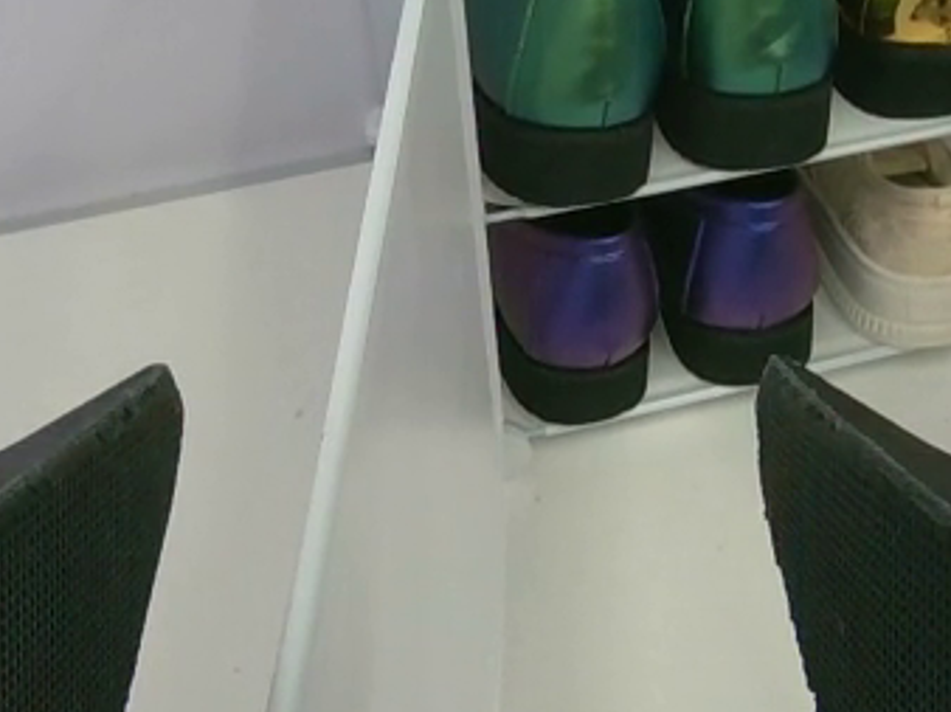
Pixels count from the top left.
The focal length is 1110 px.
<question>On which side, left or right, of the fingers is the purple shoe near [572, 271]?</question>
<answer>I'd say right.</answer>
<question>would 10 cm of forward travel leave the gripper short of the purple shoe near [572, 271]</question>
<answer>yes</answer>
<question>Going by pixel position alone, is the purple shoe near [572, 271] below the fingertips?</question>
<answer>No.</answer>
